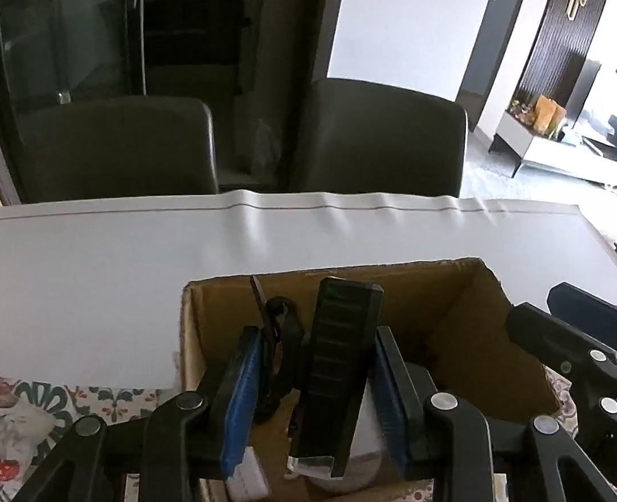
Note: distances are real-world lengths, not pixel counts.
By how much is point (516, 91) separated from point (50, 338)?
2983mm

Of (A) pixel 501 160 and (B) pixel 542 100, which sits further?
(A) pixel 501 160

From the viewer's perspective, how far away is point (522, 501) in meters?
0.050

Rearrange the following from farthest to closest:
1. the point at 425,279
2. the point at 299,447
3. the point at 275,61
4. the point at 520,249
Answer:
the point at 275,61, the point at 520,249, the point at 425,279, the point at 299,447

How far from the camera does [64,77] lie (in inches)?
40.89

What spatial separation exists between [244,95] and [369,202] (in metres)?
1.158

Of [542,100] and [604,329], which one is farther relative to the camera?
[542,100]

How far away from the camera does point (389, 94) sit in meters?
0.662

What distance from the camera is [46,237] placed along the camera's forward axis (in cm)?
40.5

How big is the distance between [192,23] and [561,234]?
301.4 centimetres

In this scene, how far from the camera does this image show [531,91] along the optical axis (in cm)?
215.3

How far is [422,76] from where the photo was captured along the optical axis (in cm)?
126.1

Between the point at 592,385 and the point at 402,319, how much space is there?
8.99 inches

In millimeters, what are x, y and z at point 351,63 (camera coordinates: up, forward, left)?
(707, 1182, -158)

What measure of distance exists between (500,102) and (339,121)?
2435 mm

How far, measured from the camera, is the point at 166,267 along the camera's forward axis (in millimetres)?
409

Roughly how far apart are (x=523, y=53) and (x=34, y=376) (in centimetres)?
304.6

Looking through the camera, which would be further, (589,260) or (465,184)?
(465,184)

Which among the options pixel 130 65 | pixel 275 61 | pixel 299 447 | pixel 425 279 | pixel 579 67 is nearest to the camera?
pixel 299 447

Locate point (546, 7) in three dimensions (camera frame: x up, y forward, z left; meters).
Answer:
(1.761, 1.606, -1.711)

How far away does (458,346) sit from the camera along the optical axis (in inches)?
11.77

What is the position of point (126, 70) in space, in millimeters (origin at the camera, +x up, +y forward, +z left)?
(702, 1099, 714)

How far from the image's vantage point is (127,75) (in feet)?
3.656
